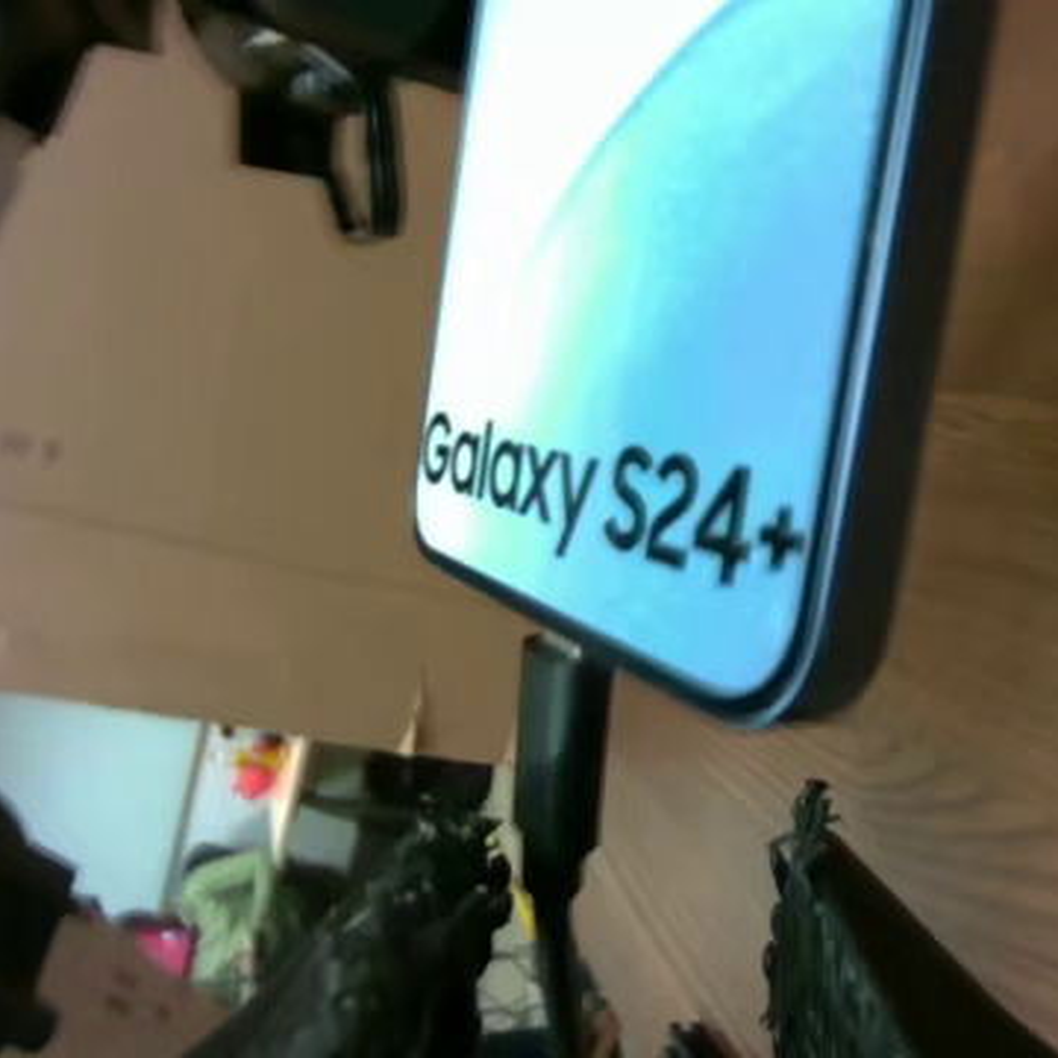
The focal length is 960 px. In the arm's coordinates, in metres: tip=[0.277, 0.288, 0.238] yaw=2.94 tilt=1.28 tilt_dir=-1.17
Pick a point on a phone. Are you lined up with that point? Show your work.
Phone: pixel (721, 142)
Spot straight below the gripper: (642, 874)
Error right in the picture ≈ 0.045 m
Error up in the picture ≈ 0.047 m
Picture right, in the arm's axes = (cos(yaw), sin(yaw)) = (cos(2.94), sin(2.94)) = (-0.980, 0.200)
Picture up, in the arm's axes = (-sin(yaw), cos(yaw)) = (-0.200, -0.980)
Move = error right · picture right + error up · picture up = 0.045 · (-0.980, 0.200) + 0.047 · (-0.200, -0.980) = (-0.053, -0.037) m
New position = tip + move = (0.277, 0.288) + (-0.053, -0.037) = (0.224, 0.251) m
Distance to move = √((-0.053)² + (-0.037)²) = 0.065 m
Lined up (within 0.02 m)? 0.065 ≥ 0.02, so no
